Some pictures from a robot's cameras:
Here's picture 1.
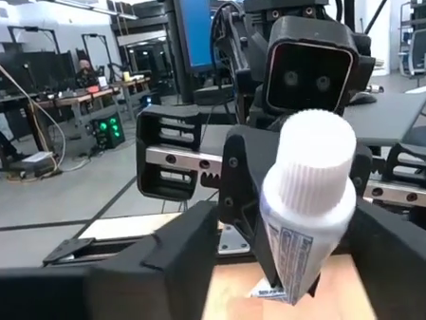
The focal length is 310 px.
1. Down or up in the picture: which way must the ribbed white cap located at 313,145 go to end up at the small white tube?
down
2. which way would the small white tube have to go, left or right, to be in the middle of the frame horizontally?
left
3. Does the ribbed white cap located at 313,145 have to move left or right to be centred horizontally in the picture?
left
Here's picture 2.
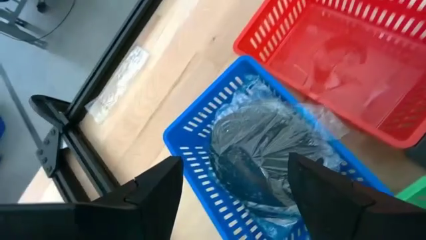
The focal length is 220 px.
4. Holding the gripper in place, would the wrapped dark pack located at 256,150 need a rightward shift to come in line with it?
No
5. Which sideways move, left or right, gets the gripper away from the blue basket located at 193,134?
right
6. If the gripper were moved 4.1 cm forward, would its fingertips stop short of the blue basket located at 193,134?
Yes
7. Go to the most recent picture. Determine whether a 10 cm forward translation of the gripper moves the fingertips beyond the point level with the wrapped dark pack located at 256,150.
Yes
